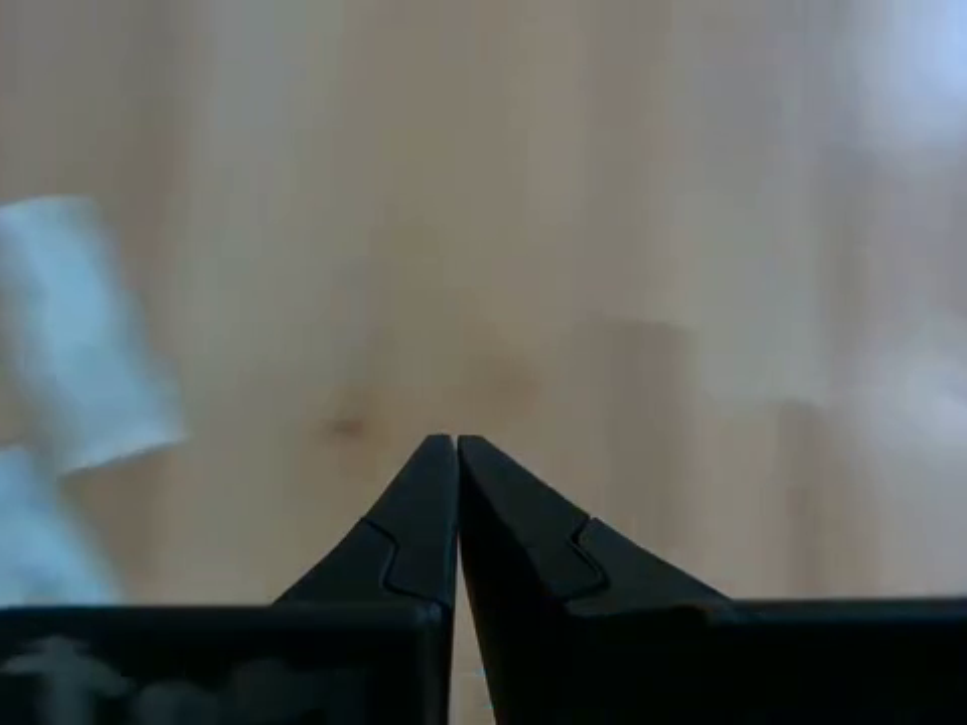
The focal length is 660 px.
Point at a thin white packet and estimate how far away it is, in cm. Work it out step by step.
Position in the image: (99, 391)
Edges: (18, 202), (126, 453)
Size in the image = √((126 - 18)² + (453 - 202)²) = 273 px
Actual size ≈ 6.2 cm
Depth = focal length · actual size / size in the image = 660 · 6.2 / 273 = 15.0 cm
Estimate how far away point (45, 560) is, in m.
0.143
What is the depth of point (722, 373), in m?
0.179
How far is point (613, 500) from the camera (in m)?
0.170
